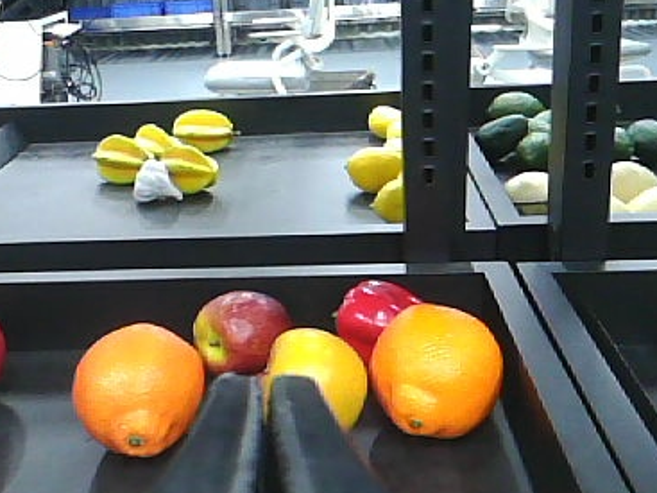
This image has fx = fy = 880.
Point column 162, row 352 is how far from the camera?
0.631 metres

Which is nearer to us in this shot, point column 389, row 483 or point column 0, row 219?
point column 389, row 483

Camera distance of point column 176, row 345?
0.645 metres

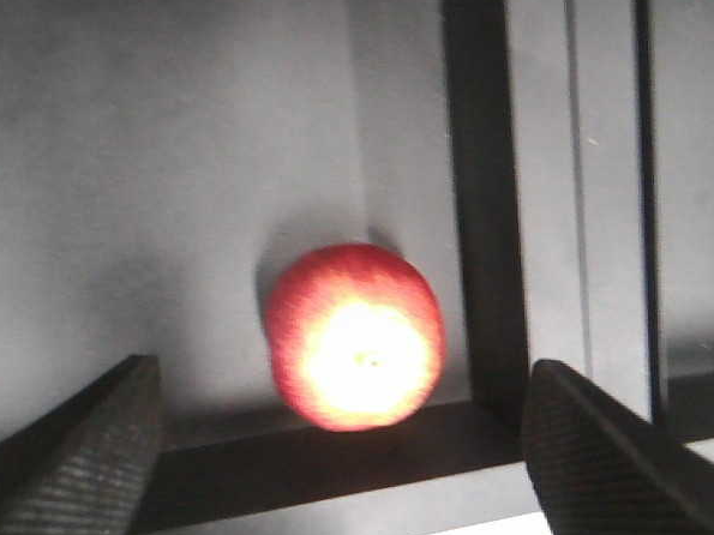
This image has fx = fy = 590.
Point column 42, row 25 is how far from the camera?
0.262 metres

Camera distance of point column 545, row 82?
0.234 metres

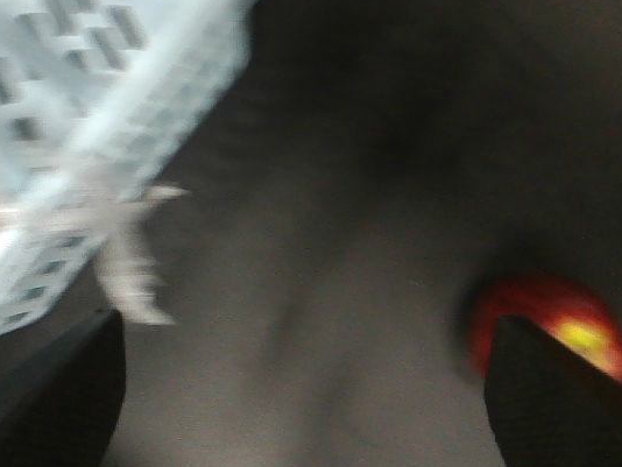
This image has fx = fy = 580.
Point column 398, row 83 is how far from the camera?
0.380 metres

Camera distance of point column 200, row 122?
0.373 metres

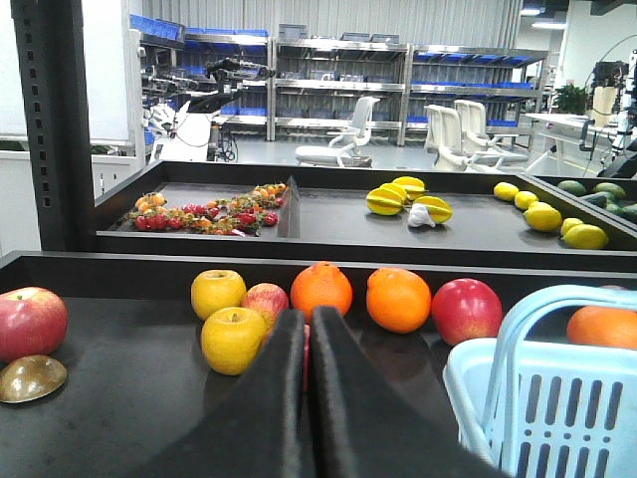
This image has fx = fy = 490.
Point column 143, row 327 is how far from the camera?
0.706 metres

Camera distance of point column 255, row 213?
1.193 metres

